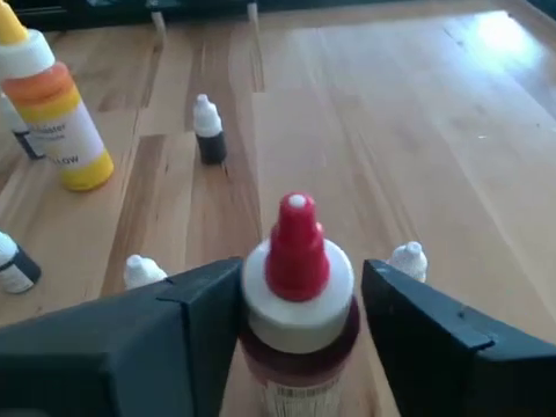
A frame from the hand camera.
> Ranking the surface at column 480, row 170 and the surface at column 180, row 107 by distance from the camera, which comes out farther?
surface at column 180, row 107
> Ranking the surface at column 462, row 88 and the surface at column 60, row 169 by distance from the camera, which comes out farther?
surface at column 462, row 88
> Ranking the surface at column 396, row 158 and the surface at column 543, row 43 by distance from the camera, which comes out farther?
surface at column 543, row 43
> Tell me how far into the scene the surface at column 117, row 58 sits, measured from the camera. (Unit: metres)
0.382
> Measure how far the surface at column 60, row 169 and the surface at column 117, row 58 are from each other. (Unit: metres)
0.196
